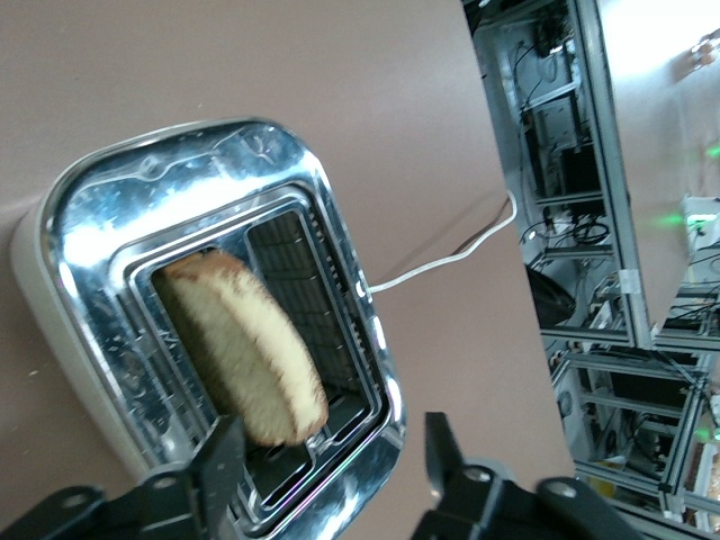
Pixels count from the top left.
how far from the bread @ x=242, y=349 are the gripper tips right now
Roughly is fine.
58 mm
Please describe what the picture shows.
The picture shows a slice of bread in one slot of a shiny metal toaster on a plain tabletop, with black gripper fingers at the lower edge and metal framing and cables in the background.
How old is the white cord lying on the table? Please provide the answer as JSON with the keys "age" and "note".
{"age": null, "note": "The age of the cord cannot be determined from the photo."}
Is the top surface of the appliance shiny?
Yes, the top surface of the appliance is shiny and reflective.
